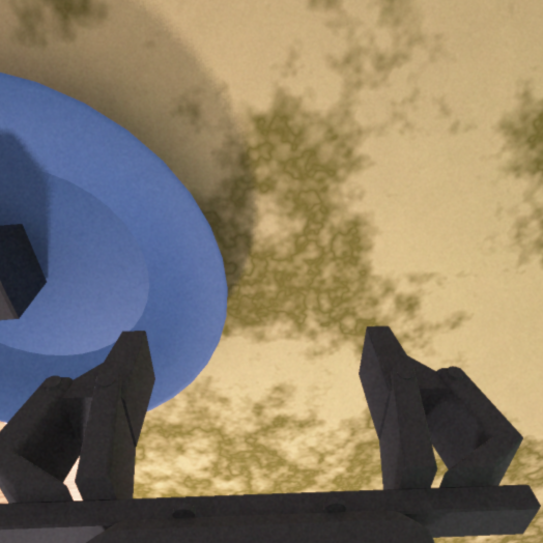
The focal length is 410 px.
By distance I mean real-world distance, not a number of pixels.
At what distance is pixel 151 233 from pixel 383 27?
0.510 feet

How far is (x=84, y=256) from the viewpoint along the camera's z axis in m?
0.241

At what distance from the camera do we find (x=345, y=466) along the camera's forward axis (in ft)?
1.213

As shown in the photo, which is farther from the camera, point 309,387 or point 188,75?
point 309,387

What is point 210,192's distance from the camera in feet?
0.752

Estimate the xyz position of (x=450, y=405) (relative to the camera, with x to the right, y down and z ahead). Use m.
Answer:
(0.052, 0.039, 0.120)

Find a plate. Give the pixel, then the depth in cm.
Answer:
[92, 247], 23.8 cm

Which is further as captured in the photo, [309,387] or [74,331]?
[309,387]

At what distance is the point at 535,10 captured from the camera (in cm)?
19.1

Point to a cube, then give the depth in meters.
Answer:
(8, 273), 0.211 meters

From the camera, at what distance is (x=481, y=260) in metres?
0.262

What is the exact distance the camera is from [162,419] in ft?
1.064

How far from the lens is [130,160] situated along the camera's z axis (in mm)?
197

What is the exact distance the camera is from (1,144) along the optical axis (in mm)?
202

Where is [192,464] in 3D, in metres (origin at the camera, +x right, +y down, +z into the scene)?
(-0.069, 0.167, 0.357)

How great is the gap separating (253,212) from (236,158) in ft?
0.107

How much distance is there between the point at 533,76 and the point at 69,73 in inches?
8.90

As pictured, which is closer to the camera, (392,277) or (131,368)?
(131,368)

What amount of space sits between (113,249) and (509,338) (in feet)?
0.908
